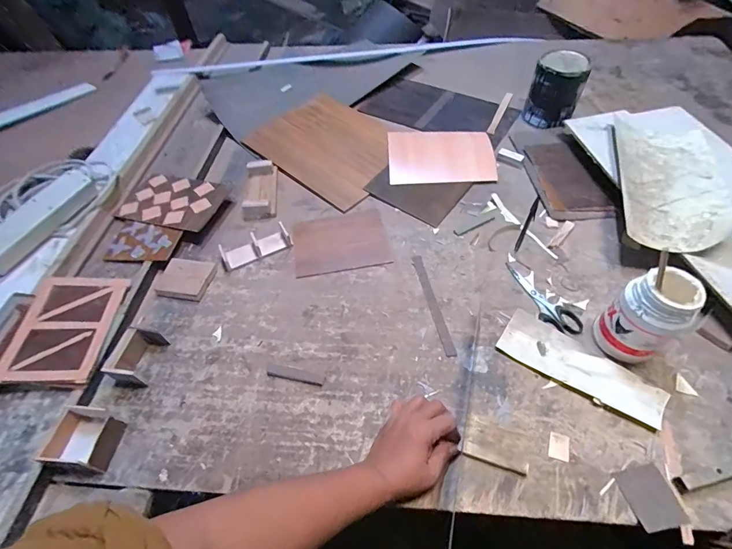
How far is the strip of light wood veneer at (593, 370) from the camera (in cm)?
53.0
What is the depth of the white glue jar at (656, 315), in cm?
49.8
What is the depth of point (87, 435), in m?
0.462
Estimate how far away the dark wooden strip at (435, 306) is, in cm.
60.8
